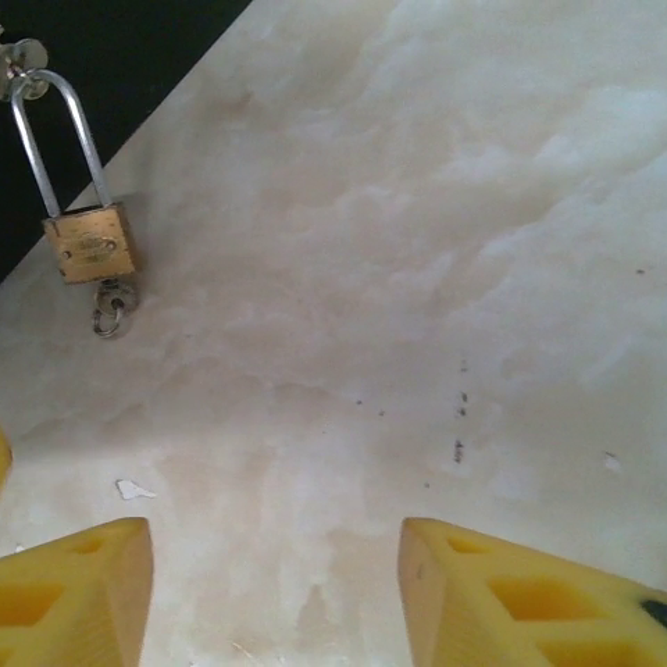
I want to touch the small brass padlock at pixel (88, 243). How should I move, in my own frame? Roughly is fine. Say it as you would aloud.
Seven centimetres left, two centimetres up and thirteen centimetres forward.

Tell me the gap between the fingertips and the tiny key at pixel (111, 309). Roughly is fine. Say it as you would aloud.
Fifteen centimetres.

